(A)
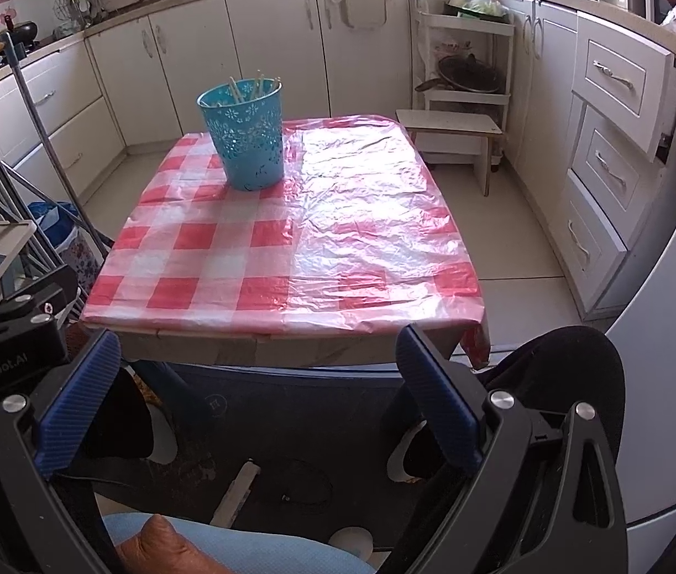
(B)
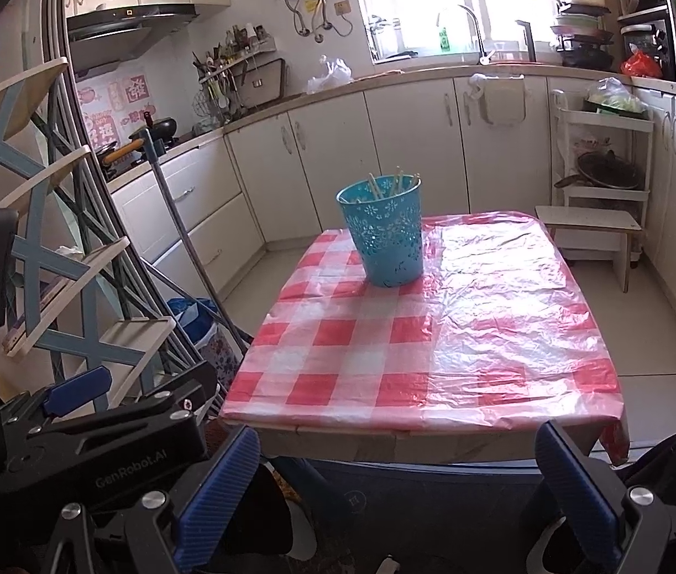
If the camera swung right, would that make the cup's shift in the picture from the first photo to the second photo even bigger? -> no
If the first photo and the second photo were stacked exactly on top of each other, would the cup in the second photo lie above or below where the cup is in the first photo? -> below
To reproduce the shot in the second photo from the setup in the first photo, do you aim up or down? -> up
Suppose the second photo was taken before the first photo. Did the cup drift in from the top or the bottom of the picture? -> the bottom
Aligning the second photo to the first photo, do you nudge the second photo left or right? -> left
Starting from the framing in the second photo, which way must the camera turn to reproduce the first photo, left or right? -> right
